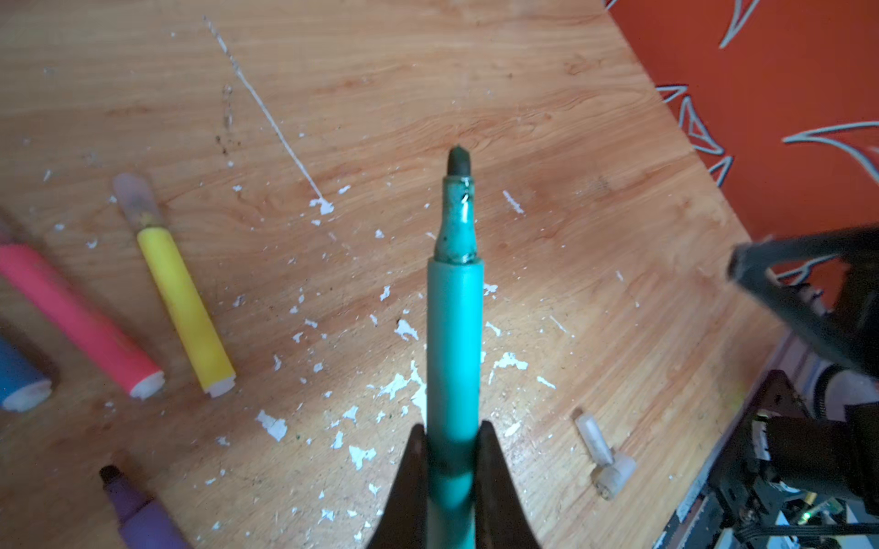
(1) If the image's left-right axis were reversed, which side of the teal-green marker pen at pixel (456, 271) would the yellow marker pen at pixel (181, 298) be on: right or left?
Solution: Right.
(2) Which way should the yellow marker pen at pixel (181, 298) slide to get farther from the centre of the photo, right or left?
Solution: Left.
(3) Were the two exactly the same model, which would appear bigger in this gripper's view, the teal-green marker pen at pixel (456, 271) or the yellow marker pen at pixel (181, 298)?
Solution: The teal-green marker pen.
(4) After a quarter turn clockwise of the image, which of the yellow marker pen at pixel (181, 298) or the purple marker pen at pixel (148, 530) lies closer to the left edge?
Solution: The purple marker pen.
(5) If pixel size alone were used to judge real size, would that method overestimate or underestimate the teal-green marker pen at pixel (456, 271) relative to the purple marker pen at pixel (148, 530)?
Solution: Overestimate.
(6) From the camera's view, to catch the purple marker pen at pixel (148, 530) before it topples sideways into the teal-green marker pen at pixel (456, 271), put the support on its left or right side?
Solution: Right.
